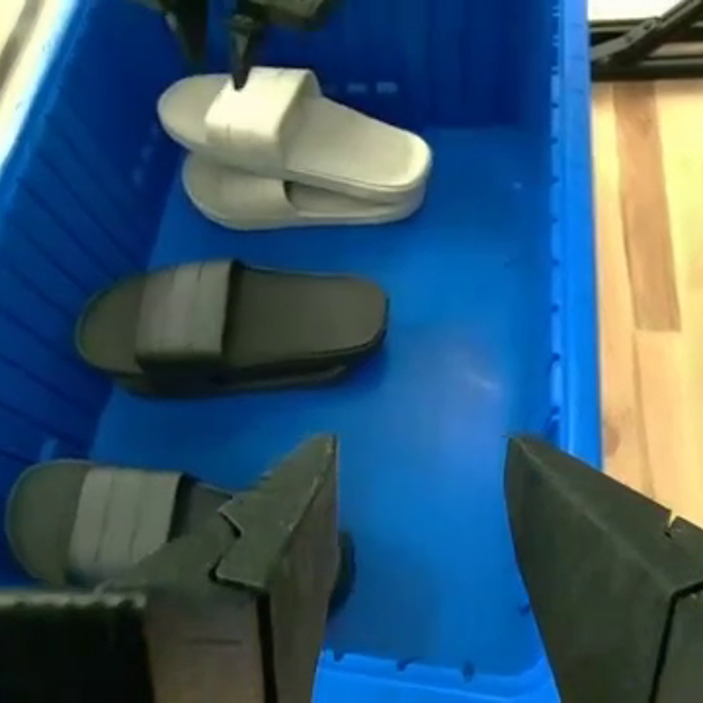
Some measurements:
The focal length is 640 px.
Side to side, the width of the black slide at pixel (x=206, y=329) is about 11.3 cm.
The black slide at pixel (x=206, y=329) sits 49.2 cm from the camera.
The overall length of the black slide at pixel (x=206, y=329) works out to 25.4 cm.
